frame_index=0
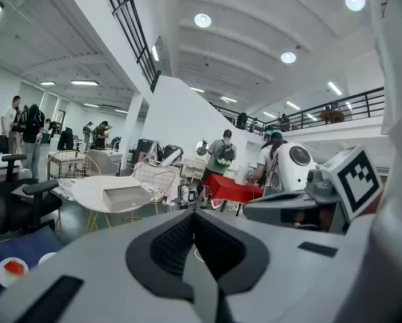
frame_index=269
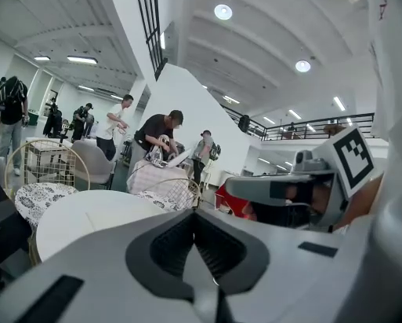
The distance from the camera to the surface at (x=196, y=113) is 3.70 m.
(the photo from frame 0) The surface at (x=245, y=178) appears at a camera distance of 1.49 m.
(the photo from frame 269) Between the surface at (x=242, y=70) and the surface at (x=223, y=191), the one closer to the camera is the surface at (x=223, y=191).
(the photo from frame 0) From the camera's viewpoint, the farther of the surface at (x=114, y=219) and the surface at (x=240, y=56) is the surface at (x=240, y=56).
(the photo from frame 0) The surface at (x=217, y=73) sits 5.45 m from the camera.
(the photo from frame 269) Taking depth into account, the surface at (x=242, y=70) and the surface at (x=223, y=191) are 6.20 m apart.
